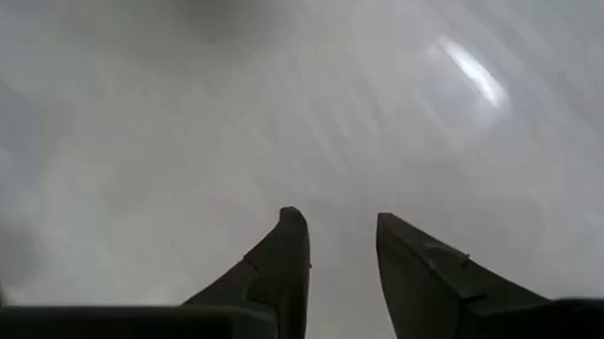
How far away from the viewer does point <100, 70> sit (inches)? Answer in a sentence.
Along the camera's viewing axis, point <100, 70> is 10.2 inches out.

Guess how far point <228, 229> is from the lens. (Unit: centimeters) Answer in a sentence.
The distance between the lens and point <228, 229> is 22.7 centimeters.

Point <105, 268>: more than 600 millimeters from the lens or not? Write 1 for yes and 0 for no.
0

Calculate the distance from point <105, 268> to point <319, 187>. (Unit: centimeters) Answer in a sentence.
In the real scene, point <105, 268> and point <319, 187> are separated by 15.7 centimeters, point to point.

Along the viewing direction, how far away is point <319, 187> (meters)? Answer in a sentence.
Point <319, 187> is at a depth of 0.212 meters.

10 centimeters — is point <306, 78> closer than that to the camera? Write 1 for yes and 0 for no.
0

